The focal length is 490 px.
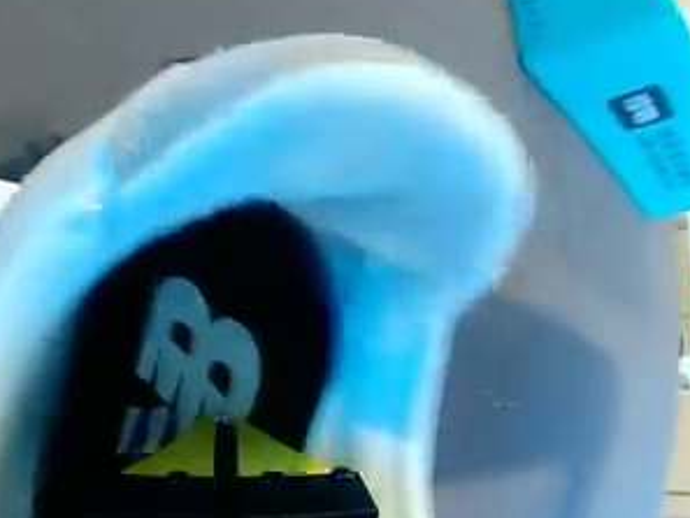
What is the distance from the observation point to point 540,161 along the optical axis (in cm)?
33.7

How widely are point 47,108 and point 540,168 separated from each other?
0.315 m

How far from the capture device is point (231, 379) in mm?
113

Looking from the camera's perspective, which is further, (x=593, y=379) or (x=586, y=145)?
(x=586, y=145)

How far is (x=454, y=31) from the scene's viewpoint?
287 millimetres

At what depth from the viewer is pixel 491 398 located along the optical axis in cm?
25.7

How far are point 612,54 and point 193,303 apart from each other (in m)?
0.352

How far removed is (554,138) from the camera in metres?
0.365

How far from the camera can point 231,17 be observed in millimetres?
174

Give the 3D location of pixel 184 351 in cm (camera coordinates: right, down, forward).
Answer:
(-3.7, 2.2, 11.0)

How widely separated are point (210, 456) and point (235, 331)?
1.25 inches

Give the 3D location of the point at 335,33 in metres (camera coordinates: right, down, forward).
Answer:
(0.000, -0.104, 0.212)

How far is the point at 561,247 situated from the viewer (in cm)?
34.1

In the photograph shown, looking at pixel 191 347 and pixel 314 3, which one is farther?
pixel 314 3

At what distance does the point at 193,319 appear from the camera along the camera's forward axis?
11.1 cm

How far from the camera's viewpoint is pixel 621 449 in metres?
0.435

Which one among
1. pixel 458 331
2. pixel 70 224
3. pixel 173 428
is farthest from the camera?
pixel 458 331

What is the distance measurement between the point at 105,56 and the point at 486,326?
0.222 m

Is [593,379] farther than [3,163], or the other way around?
[593,379]

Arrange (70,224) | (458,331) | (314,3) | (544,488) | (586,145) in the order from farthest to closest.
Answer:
1. (586,145)
2. (544,488)
3. (458,331)
4. (314,3)
5. (70,224)

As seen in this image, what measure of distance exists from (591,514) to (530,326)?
0.808 feet

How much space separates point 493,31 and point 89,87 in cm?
30.0

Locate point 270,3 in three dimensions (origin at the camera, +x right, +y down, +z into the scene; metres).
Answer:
(-0.027, -0.110, 0.189)
